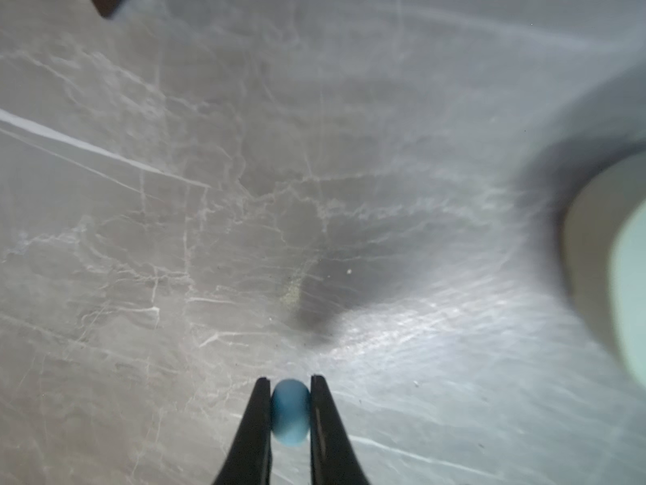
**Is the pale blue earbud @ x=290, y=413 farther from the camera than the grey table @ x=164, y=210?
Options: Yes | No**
No

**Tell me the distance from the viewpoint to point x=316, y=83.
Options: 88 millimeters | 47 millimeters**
88 millimeters

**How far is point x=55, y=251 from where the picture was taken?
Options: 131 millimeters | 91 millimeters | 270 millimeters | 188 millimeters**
131 millimeters

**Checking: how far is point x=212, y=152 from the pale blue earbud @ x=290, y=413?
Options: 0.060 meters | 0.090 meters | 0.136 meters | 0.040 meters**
0.090 meters

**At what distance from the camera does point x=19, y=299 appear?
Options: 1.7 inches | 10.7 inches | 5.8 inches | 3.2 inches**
5.8 inches

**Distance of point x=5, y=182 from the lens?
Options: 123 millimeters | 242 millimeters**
123 millimeters

